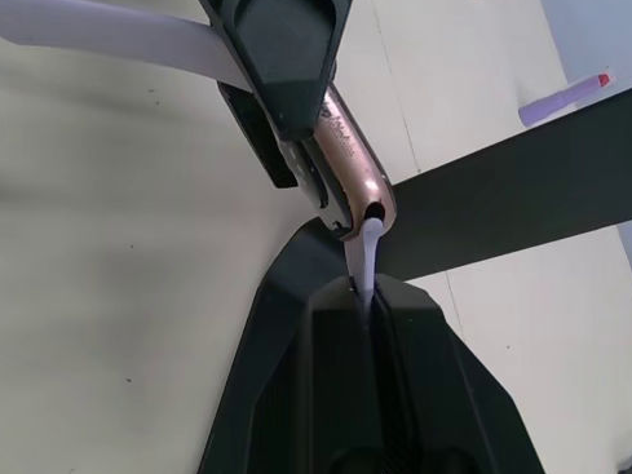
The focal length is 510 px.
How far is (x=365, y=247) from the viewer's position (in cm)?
8.8

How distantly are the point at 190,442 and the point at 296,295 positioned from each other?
7.0 cm

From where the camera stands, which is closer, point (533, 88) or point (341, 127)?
point (341, 127)

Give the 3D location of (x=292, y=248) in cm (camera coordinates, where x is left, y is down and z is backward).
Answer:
(1.0, 0.5, -21.6)

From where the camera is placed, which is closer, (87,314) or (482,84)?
(87,314)

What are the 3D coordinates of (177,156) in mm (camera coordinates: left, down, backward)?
(54, -31, -196)

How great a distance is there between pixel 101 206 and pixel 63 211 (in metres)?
0.013

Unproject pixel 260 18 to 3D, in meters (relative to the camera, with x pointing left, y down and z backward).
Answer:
(0.008, -0.033, -0.076)

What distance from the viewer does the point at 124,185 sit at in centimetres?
17.6

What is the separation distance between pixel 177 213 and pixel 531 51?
54.8 cm

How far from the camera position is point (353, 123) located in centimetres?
8.8

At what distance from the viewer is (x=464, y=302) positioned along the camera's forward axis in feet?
1.054

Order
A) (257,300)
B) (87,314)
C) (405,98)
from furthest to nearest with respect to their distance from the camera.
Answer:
(405,98), (257,300), (87,314)

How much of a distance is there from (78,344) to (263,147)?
82 mm

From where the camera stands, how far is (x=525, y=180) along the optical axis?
6.20 inches

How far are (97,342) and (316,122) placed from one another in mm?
110

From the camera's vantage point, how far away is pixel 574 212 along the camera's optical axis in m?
0.161

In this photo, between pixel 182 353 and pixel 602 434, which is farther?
pixel 602 434

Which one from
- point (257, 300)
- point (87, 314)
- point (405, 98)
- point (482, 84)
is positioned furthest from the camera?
point (482, 84)

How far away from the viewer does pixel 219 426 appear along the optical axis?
17.0 centimetres

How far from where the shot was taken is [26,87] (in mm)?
162

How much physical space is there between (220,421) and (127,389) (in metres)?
0.034

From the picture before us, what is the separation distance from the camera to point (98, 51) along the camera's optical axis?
0.095 metres
